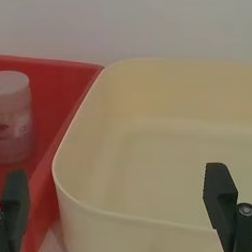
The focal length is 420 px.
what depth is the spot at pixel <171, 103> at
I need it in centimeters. Approximately 46.7 cm
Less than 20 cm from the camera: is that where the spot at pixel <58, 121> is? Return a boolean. False
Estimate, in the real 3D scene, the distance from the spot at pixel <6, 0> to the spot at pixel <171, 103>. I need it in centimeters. Approximately 24.4 cm
